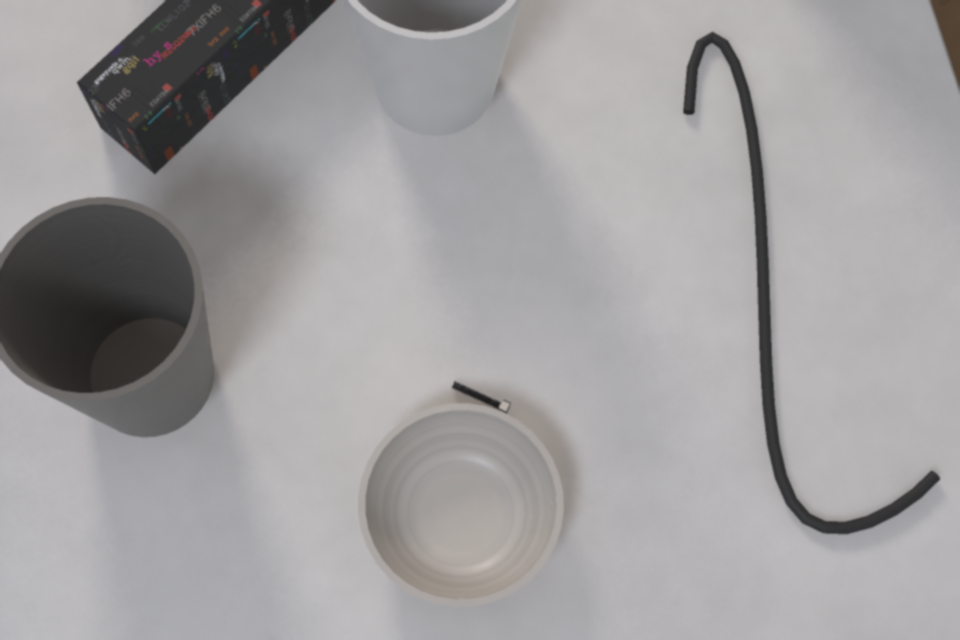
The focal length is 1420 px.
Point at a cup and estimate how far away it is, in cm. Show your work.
Position in the image: (108, 315)
Edges: (107, 197), (107, 424)
Size in pixels = 424 − 197 = 227 px
Real size ≈ 9.1 cm
Depth = focal length × real size / size in pixels = 1420 × 9.1 / 227 = 56.9 cm
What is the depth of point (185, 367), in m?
0.545
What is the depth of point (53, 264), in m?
0.565
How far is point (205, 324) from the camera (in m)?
0.556
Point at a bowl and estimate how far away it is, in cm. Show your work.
Position in the image: (460, 505)
Edges: (358, 505), (563, 505)
Size in pixels = 563 − 358 = 205 px
Real size ≈ 8.5 cm
Depth = focal length × real size / size in pixels = 1420 × 8.5 / 205 = 58.9 cm
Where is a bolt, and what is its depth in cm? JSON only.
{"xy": [482, 398], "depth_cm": 62.5}
